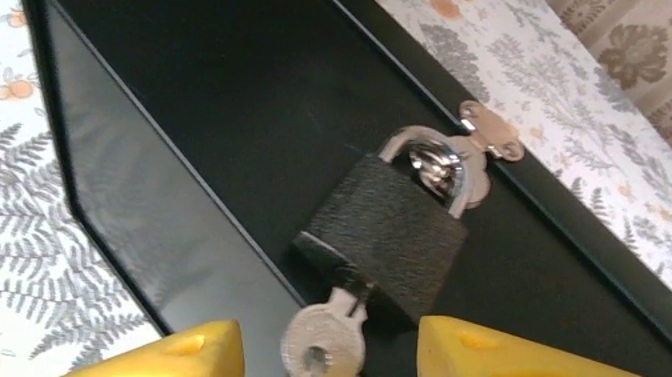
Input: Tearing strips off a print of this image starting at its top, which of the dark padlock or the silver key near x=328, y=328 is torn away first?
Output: the dark padlock
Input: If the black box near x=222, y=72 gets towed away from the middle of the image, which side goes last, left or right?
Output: right
